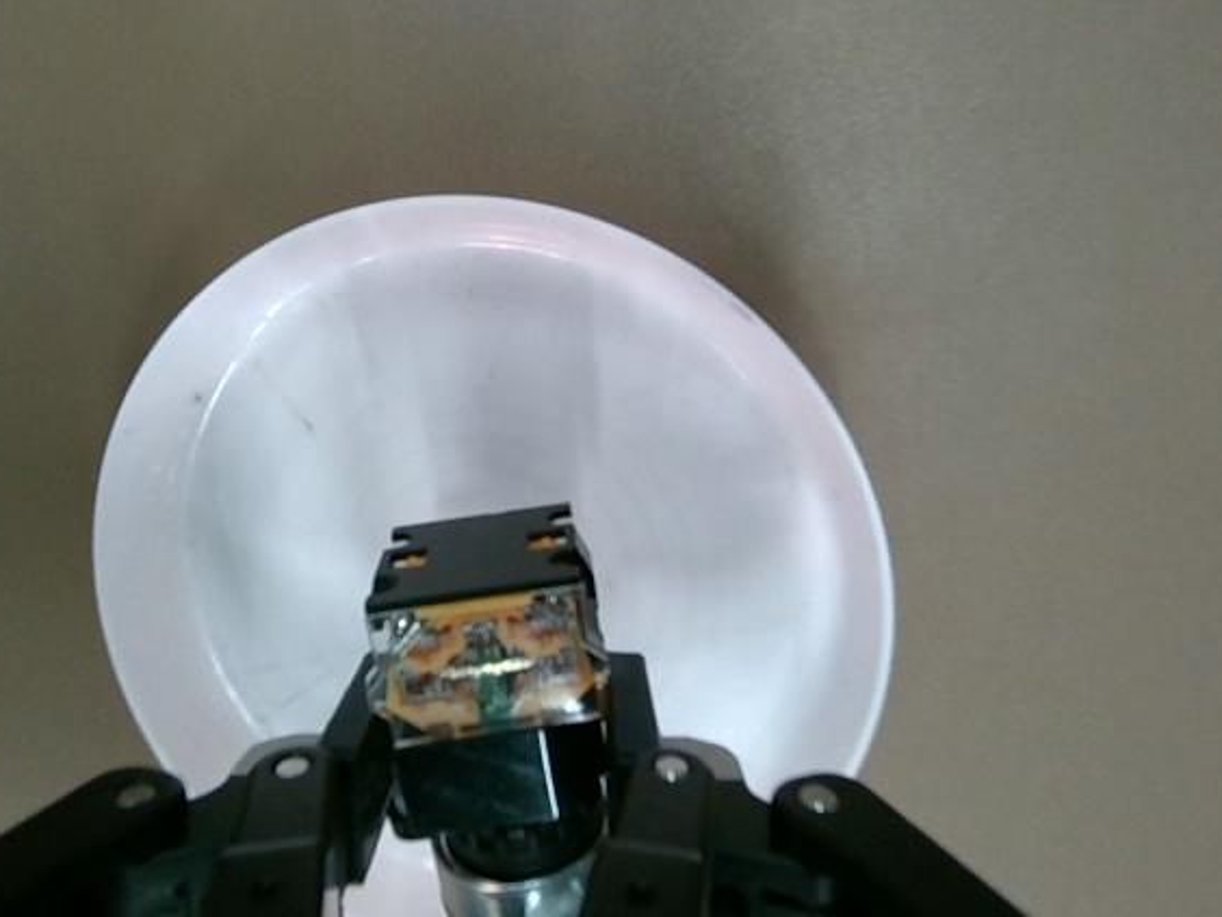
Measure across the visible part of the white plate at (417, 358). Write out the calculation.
Physical span ~ 17.9 cm
Edges: (98, 495), (872, 495)
Span in pixels = 872 - 98 = 774 px
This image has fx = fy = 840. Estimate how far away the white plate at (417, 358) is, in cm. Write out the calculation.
Depth = focal length * physical span / span in pixels = 840 * 17.9 / 774 = 19.4 cm
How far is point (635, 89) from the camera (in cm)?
18.0
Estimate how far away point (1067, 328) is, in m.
0.177
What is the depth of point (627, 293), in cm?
17.9
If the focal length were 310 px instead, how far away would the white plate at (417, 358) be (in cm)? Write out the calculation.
Depth = focal length * physical span / span in pixels = 310 * 17.9 / 774 = 7.2 cm
